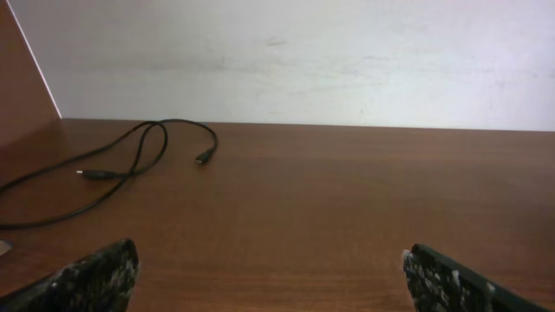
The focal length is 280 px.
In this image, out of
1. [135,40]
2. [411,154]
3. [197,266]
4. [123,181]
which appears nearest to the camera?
[197,266]

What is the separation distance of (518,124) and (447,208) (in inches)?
14.92

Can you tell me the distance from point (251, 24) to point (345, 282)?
0.472 m

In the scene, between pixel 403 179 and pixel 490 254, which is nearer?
pixel 490 254

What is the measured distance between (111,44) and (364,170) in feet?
1.835

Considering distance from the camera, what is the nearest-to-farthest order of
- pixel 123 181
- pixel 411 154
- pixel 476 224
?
1. pixel 476 224
2. pixel 123 181
3. pixel 411 154

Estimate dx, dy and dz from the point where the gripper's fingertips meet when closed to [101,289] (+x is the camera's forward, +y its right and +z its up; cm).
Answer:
(-2.0, -4.6, -0.2)

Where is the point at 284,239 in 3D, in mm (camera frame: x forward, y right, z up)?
(333, 8, -98)

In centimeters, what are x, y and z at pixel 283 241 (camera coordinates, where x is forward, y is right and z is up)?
(33.1, 0.6, -10.0)

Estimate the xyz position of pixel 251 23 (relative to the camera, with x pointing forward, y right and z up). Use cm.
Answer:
(53.6, -5.2, 25.4)

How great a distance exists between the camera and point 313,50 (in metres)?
0.552

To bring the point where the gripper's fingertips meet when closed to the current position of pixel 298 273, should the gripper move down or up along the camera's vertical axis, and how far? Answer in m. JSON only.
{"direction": "down", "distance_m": 0.088}

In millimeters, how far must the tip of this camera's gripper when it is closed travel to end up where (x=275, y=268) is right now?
219

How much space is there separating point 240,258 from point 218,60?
41.5 centimetres

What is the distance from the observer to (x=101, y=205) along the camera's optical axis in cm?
38.6

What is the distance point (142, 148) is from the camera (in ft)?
1.737

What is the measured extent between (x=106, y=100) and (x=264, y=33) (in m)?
0.393

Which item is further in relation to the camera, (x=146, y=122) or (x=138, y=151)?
(x=146, y=122)

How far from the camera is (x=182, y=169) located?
1.537 ft

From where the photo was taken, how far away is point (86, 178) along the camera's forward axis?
1.461 ft

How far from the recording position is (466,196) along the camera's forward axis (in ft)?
1.328

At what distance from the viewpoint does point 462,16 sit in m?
0.505

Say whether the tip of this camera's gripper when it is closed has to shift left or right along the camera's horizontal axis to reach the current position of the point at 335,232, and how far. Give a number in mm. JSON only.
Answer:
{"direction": "right", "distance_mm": 71}

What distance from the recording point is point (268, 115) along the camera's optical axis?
2.049 ft

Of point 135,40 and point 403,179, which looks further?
point 135,40

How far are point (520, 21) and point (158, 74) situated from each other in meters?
0.702

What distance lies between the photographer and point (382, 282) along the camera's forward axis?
0.929 ft
